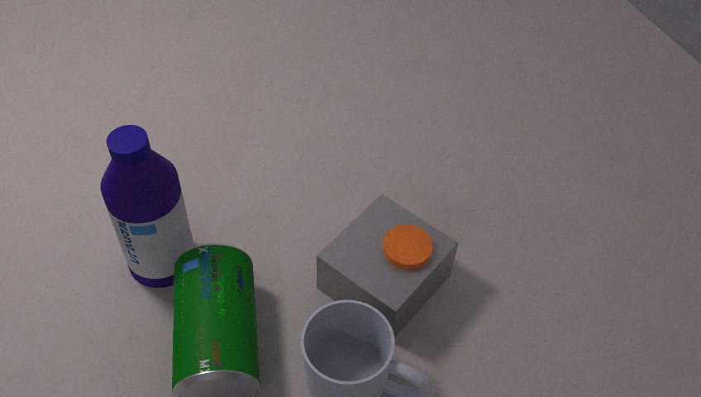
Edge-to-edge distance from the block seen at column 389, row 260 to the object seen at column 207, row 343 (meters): 0.05
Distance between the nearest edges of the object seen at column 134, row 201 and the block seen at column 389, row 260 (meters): 0.11
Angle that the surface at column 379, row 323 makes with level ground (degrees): 88
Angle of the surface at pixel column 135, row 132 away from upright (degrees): 90
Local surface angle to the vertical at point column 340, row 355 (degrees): 90
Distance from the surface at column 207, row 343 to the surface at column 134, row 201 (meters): 0.12
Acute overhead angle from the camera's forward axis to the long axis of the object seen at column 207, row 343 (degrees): 10
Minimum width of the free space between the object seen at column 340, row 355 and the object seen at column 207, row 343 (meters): 0.03
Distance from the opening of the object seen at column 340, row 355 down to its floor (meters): 0.06
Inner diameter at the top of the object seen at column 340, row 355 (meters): 0.07
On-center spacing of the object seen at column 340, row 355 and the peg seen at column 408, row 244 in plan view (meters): 0.11
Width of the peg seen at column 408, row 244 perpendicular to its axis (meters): 0.04
